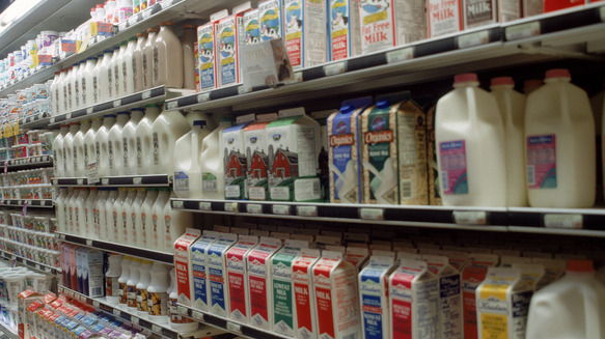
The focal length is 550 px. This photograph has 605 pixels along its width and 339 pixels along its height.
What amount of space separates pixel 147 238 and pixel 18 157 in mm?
2598

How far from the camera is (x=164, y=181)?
9.35 ft

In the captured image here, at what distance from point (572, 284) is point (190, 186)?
1.80 meters

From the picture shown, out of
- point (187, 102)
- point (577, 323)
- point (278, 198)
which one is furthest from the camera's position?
point (187, 102)

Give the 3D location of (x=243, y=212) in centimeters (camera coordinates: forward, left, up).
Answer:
(230, 25, -18)

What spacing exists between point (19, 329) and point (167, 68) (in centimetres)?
268

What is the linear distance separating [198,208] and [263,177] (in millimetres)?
474

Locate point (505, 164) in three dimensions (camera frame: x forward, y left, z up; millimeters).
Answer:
(1550, -578, 14)

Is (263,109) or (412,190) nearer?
(412,190)

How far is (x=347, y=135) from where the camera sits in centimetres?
188

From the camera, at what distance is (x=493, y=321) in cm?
149

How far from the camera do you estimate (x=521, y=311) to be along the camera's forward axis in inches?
57.7

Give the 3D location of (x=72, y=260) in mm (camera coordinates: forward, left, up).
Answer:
(3901, 1654, -656)

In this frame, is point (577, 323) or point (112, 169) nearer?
point (577, 323)

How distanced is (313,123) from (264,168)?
278mm

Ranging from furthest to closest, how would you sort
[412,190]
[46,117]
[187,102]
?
[46,117]
[187,102]
[412,190]

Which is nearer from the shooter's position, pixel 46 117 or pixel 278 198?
pixel 278 198

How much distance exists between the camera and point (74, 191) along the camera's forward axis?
4.01 m

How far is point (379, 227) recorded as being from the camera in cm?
226

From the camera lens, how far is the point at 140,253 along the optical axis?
305 centimetres

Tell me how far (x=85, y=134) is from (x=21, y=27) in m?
1.81

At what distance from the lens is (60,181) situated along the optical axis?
3.90 meters

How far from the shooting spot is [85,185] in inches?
142
